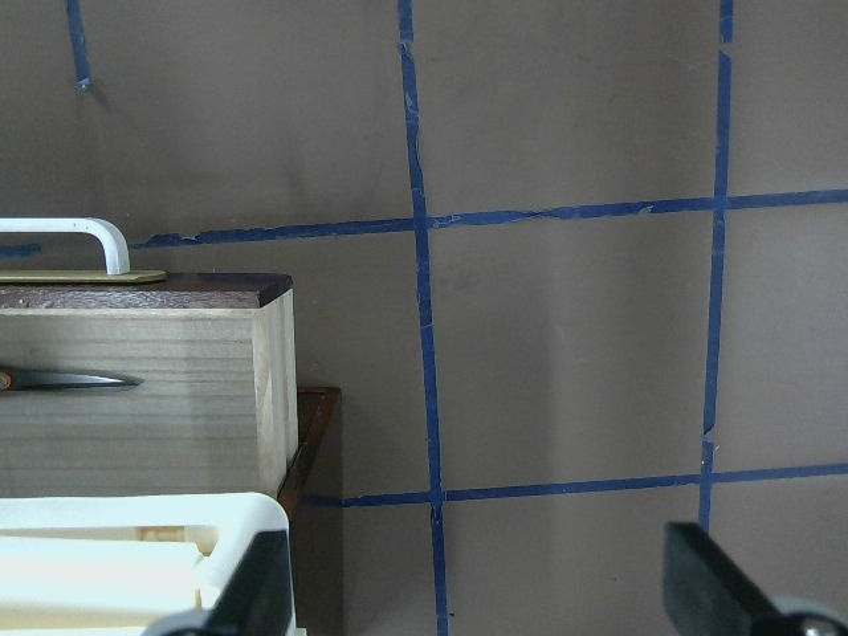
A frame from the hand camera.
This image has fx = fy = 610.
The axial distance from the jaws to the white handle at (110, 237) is 17.9 centimeters.
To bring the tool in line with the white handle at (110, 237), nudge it left.
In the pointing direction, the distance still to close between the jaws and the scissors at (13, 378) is 22.2 centimeters.
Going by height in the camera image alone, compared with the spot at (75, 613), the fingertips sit higher.
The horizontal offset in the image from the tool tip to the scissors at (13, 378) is 27.0 centimeters left.
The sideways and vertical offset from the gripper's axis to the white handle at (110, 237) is 18.3 centimeters left and 8.6 centimeters up.
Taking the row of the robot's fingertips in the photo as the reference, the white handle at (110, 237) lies above it.
